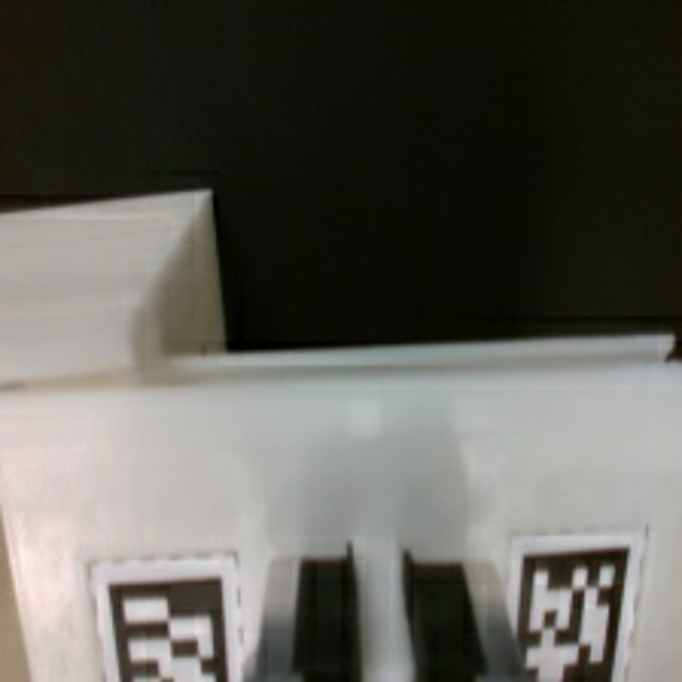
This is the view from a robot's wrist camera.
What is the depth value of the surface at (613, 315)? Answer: Approximately 13.8 centimetres.
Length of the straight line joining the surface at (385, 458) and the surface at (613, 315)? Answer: Approximately 7.7 centimetres.
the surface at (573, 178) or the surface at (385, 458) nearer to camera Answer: The surface at (385, 458).
